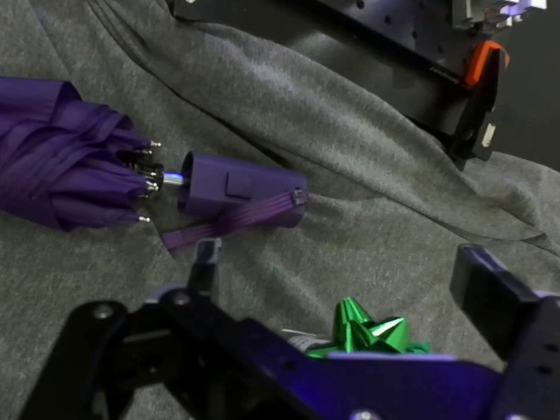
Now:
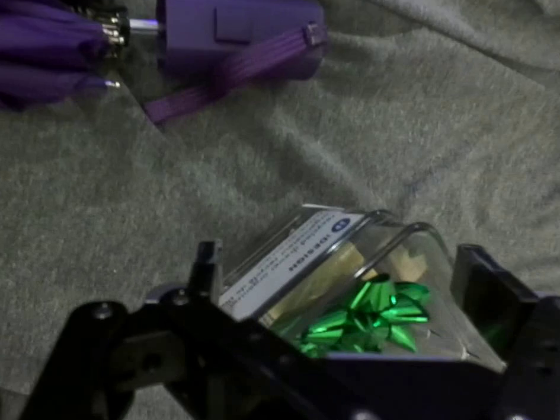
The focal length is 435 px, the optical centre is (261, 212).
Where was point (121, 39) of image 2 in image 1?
[156, 187]
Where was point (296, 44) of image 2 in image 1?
[285, 204]
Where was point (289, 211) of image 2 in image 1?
hidden
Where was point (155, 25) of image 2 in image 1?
[180, 178]
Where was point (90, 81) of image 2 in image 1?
[128, 215]
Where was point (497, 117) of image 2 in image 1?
[446, 270]
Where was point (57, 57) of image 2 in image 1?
[111, 198]
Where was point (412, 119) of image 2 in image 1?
[375, 265]
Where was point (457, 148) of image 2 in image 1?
[414, 292]
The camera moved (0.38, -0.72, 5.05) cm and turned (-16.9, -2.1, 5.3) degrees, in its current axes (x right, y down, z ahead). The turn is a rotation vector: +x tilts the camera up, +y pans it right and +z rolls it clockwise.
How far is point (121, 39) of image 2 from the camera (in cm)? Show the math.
In image 1: (156, 187)
Lens distortion: small
With the camera's turn undone = (156, 187) rotated by (16.9, 2.1, -5.3) degrees = (159, 63)
Parallax in x = 159 - 121 = 38 px
Pixels from centre = 159 - 261 = -102 px
Depth = (focal length · move right - pixels from centre · move ahead) / parallax = (435 · 0.38 - (-102) · 5.05) / 38 = (165.3 - (-515.1)) / 38 = 680.4 / 38 = 17.9 cm
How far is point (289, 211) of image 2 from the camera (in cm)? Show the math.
In image 1: hidden, so can't triangulate
Estimated depth ≈ 24.6 cm
